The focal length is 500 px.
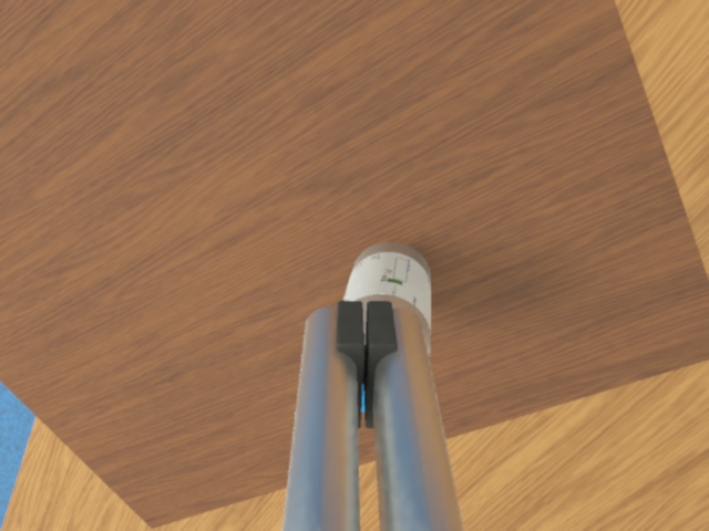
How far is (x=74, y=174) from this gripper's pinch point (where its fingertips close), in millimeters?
281

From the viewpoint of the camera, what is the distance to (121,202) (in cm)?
33.0

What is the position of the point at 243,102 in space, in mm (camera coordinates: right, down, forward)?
(-64, -94, 289)

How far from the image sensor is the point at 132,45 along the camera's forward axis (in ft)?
0.928

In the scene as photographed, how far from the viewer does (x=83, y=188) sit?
1.079 ft

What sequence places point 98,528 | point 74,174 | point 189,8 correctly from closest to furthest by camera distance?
point 189,8 → point 74,174 → point 98,528

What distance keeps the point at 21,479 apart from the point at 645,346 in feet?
1.824

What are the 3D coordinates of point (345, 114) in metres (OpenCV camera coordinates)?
(-0.005, -0.085, 0.284)

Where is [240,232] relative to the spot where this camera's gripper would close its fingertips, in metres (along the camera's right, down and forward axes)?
(-0.076, -0.041, 0.201)

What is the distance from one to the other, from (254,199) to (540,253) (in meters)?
0.180

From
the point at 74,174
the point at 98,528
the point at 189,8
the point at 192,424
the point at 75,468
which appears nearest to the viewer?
the point at 189,8

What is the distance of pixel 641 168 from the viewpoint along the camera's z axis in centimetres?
27.6

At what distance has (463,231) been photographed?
306mm

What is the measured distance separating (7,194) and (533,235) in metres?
0.345

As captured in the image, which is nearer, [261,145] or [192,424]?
[261,145]

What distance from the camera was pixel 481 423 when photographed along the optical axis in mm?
374

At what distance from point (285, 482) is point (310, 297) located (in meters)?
0.192

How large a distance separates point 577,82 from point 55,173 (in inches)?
12.54

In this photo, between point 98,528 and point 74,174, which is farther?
point 98,528

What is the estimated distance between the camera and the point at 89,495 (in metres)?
0.482

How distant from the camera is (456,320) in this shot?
0.336 meters

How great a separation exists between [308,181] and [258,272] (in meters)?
0.075

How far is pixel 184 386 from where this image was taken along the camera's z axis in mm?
398

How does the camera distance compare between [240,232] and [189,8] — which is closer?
[189,8]

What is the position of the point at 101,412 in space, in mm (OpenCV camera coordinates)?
(-214, 124, 425)

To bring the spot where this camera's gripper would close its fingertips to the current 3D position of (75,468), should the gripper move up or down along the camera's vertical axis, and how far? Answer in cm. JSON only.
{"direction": "down", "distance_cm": 16.9}
